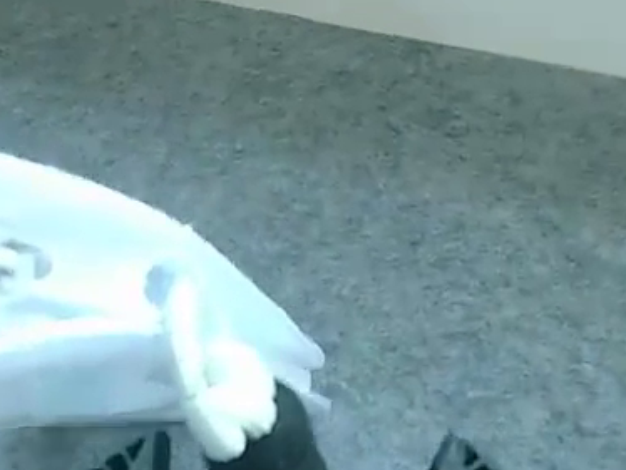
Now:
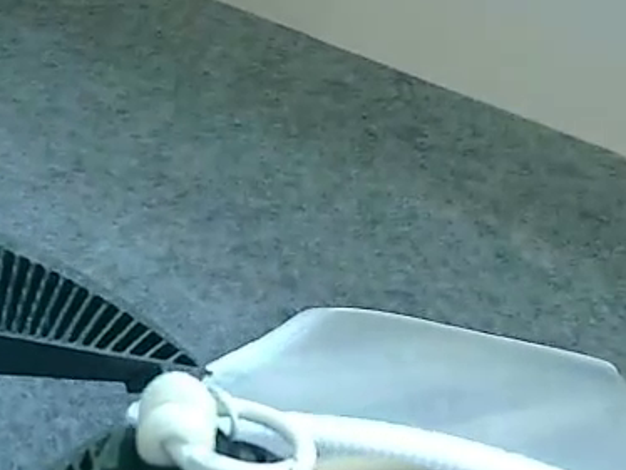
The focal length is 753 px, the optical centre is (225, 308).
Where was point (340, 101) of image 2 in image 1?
[350, 94]
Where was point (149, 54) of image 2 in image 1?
[129, 83]
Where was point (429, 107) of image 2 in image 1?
[455, 79]
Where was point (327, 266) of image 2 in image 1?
[369, 315]
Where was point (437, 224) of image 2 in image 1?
[490, 232]
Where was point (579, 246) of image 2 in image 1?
out of view
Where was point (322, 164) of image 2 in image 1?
[342, 181]
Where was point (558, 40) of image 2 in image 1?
out of view
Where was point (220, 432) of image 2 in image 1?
moved
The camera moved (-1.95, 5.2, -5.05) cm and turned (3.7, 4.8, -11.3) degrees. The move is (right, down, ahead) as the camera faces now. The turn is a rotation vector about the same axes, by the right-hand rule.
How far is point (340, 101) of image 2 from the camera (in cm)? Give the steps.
In image 1: (350, 94)
Lens distortion: small
Without the rotation = (350, 94) rotated by (-3.7, -4.8, 11.3) degrees = (318, 169)
Shift in y = 169 − 101 = 68 px
Pixels from centre = 169 − 308 = -139 px
Depth = (focal length × move down − pixels from centre × move ahead) / shift = (753 × 5.2 − (-139) × (-5.05)) / 68 = (3915.6 − 701.95) / 68 = 3213.65 / 68 = 47.3 cm
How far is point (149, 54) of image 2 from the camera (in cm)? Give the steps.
In image 1: (129, 83)
Lens distortion: small
Without the rotation = (129, 83) rotated by (-3.7, -4.8, 11.3) degrees = (108, 112)
Shift in y = 112 − 54 = 58 px
Pixels from centre = 112 − 308 = -196 px
Depth = (focal length × move down − pixels from centre × move ahead) / shift = (753 × 5.2 − (-196) × (-5.05)) / 58 = (3915.6 − 989.8) / 58 = 2925.8 / 58 = 50.4 cm
